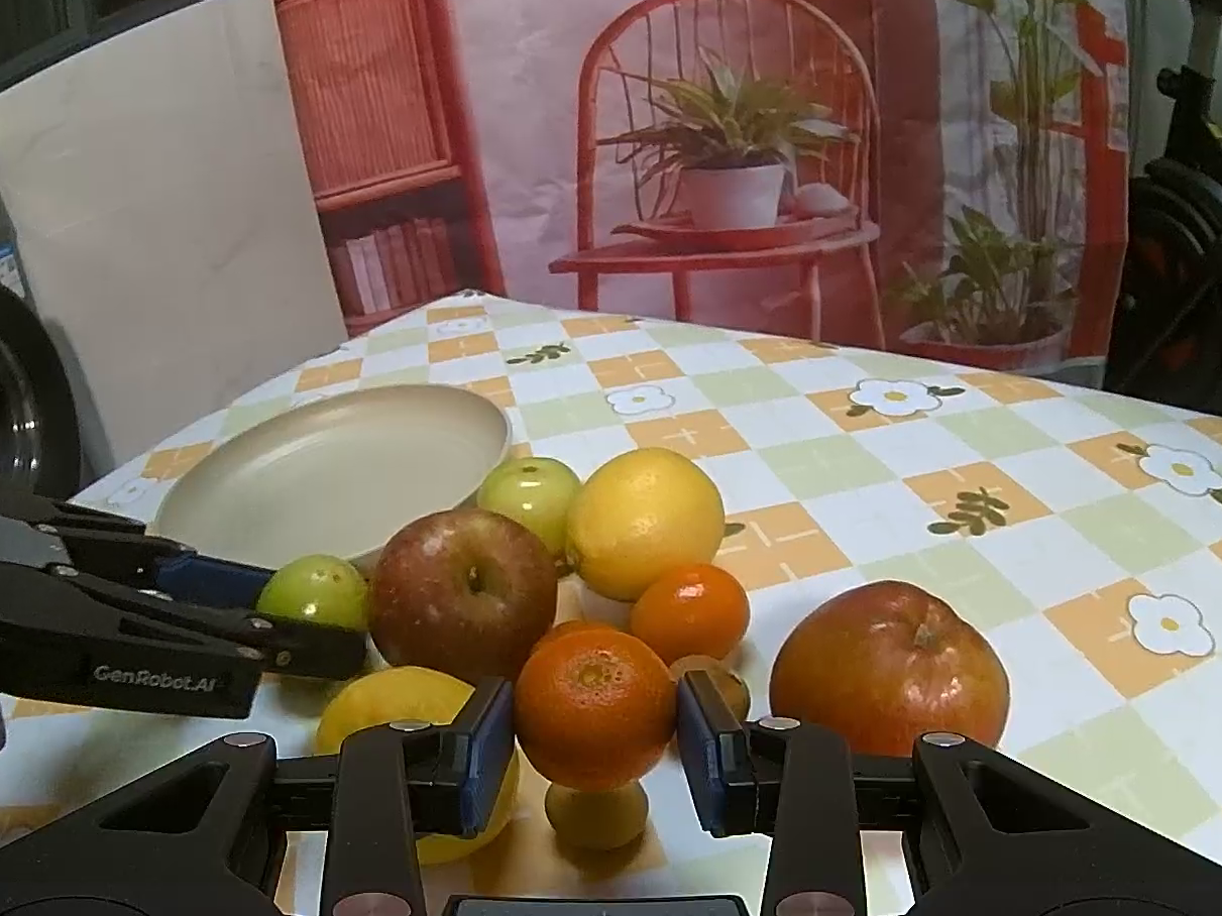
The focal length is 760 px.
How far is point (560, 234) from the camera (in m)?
0.91
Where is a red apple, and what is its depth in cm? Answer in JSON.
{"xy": [464, 585], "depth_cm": 23.8}
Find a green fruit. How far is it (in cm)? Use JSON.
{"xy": [531, 489], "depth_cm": 30.5}
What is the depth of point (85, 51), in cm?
87.0
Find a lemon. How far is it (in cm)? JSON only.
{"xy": [649, 512], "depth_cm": 27.0}
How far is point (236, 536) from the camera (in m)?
0.36
